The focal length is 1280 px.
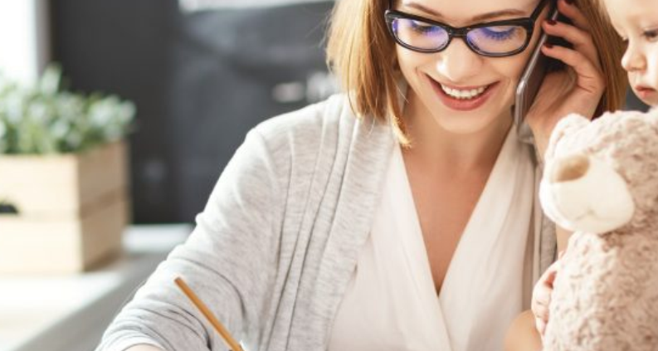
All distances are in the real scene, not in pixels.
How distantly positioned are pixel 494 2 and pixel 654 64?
34 cm

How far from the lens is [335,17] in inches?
67.6

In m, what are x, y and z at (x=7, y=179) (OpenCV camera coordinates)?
(-0.68, 0.01, 2.75)

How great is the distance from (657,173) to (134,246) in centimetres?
233

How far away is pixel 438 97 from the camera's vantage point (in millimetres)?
1524

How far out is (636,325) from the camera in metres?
1.02

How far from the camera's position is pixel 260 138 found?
1652mm

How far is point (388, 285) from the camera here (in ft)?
5.28

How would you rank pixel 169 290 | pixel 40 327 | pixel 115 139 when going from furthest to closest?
pixel 115 139 → pixel 40 327 → pixel 169 290

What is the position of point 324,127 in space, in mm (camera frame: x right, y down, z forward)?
(-5, -63, 1670)

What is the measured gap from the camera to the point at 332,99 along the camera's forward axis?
1726mm

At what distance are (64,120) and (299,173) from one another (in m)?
1.32

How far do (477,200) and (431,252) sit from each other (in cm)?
9

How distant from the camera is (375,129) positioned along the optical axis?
1667mm

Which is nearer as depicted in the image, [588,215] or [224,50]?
[588,215]

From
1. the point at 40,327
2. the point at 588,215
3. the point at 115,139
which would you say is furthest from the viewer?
the point at 115,139

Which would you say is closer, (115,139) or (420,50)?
(420,50)

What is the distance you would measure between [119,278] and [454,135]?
128cm

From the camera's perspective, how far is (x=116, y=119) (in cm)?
304

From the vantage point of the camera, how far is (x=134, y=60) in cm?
350

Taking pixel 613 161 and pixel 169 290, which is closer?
pixel 613 161

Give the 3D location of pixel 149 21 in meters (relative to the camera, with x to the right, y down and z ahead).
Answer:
(-0.49, -0.42, 3.49)

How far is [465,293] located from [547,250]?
116mm
